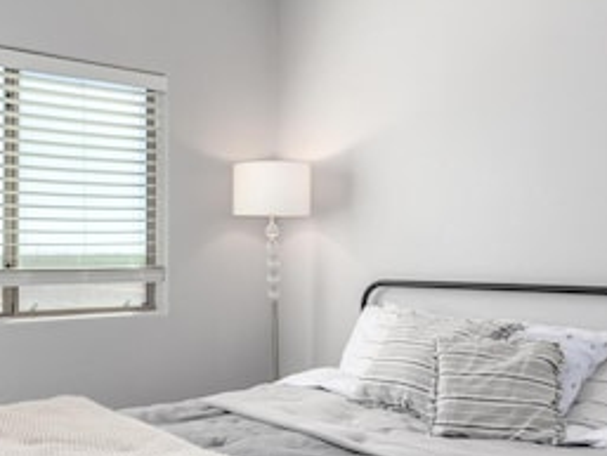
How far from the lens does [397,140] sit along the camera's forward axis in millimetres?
3554

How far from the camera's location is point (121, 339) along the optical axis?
3.40 metres

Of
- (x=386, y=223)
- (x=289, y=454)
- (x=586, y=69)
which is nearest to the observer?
(x=289, y=454)

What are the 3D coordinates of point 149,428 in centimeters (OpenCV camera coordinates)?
(-45, 58, 205)

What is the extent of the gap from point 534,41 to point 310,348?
6.01 ft

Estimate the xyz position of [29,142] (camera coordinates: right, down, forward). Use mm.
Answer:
(-1236, -383, 3160)

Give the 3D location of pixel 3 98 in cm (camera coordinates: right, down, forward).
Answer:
(-132, -57, 307)

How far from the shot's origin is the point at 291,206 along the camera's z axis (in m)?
3.63

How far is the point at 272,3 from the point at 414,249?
165 cm

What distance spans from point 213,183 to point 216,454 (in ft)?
7.02

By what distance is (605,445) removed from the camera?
7.25 feet

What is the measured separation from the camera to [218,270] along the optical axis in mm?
3825

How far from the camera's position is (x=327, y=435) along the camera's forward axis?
2153 mm

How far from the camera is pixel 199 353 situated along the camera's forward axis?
3.72m

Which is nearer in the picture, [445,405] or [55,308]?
[445,405]

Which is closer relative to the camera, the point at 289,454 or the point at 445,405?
the point at 289,454

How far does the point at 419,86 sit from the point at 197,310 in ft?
5.00

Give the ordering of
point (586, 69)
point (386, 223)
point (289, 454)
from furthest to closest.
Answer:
point (386, 223) > point (586, 69) > point (289, 454)

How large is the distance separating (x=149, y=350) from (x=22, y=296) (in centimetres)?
69

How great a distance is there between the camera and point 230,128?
154 inches

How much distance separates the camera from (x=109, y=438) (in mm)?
1917

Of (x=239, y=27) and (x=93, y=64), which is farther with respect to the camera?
(x=239, y=27)

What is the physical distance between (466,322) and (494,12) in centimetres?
132
